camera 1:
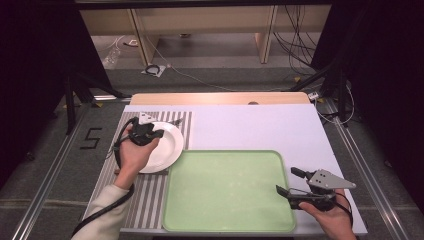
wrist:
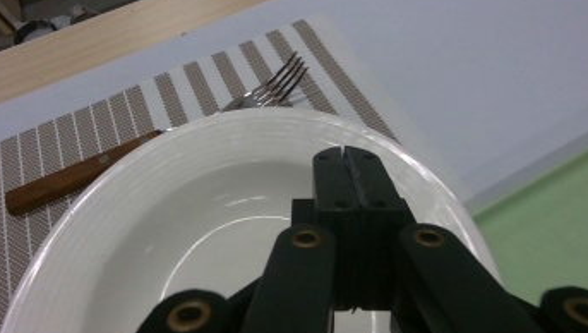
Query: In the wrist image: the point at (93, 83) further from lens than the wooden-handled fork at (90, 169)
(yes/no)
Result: yes
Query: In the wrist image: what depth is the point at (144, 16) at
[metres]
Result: 0.353 m
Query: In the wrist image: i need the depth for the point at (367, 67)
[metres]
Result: 0.279 m
